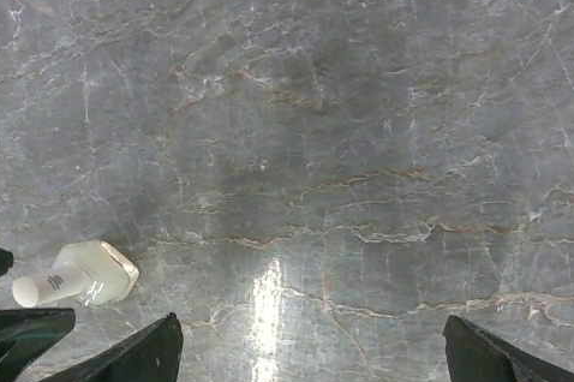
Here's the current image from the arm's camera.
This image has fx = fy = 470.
Query: Suppose I mirror this picture across its horizontal axis. Would the small bottle at pixel (89, 273) then appear on the left or right?
Result: left
Query: If the white cap at pixel (60, 282) were reflected across the gripper in the camera view, which side of the gripper would it end up on, left or right?
Result: right
